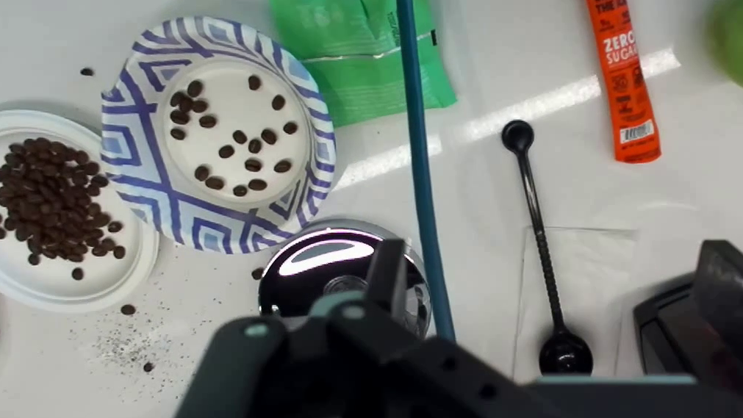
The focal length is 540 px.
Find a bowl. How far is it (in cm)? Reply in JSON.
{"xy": [131, 146], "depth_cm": 34.6}
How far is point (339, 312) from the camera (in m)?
0.115
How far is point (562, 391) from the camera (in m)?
0.093
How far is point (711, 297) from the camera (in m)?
0.150
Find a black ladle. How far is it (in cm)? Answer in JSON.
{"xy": [546, 257], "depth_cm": 39.2}
